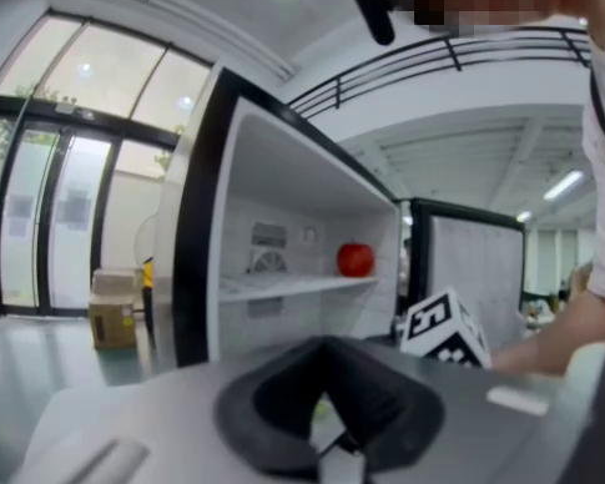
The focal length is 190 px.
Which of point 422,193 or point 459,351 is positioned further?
point 422,193

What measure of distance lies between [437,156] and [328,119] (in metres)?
1.65

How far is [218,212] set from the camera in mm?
122

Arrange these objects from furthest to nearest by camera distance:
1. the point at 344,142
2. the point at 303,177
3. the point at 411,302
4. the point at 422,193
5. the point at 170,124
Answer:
the point at 422,193, the point at 170,124, the point at 344,142, the point at 411,302, the point at 303,177

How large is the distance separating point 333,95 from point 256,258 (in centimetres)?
287.5

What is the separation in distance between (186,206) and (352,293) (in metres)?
0.41

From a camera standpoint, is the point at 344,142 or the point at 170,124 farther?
the point at 170,124

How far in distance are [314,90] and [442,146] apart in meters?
2.11

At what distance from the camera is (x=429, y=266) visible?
1.131 ft

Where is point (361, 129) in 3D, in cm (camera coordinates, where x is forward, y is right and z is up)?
(176.5, 60.3, 121.1)

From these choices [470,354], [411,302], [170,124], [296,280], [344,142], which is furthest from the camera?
[170,124]

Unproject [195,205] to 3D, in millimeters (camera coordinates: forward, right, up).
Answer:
(111, -68, 23)

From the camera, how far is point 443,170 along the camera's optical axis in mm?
2457

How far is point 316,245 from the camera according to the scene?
1.635 ft

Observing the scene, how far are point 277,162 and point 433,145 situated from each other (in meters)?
2.76

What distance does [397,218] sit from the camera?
383mm

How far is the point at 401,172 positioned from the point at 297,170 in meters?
3.30

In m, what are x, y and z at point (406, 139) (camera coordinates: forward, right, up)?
(2.024, 1.303, 1.339)

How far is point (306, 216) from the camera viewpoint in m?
0.47

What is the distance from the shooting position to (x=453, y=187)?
2918 millimetres

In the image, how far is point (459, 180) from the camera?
2.61m

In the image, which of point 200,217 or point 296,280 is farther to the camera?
point 296,280

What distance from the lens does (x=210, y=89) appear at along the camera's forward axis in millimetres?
118
